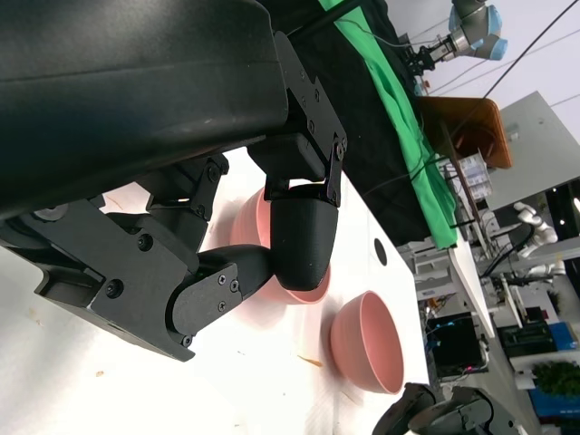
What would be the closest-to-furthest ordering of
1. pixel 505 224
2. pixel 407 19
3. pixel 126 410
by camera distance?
pixel 126 410 < pixel 407 19 < pixel 505 224

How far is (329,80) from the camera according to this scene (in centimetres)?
79.5

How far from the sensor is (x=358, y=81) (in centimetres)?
80.4

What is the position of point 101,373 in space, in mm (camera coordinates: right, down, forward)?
(-113, 91, 208)

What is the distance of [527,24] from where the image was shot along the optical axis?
1.603 m

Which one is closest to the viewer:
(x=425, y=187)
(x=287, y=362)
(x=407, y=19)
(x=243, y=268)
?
(x=243, y=268)

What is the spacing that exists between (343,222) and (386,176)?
43.2cm

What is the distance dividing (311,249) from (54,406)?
16.2 cm

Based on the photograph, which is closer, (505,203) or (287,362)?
(287,362)

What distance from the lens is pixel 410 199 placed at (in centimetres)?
105.0

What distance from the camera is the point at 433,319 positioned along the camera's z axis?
2.812 meters

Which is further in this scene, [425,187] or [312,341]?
[425,187]

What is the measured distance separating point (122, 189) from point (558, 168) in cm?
150.4

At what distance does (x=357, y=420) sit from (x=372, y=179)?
2.256 ft

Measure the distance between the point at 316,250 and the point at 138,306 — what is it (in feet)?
0.234

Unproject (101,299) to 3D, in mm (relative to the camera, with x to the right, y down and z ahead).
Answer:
(-41, 18, 76)

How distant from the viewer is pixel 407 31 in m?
1.588

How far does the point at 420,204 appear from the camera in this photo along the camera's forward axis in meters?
1.060

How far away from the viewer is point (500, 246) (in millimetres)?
2576

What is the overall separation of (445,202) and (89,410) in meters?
1.150

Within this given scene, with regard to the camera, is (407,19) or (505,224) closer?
(407,19)

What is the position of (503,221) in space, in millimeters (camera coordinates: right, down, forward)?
(1498, 29, 2564)

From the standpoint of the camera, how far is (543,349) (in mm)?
3361
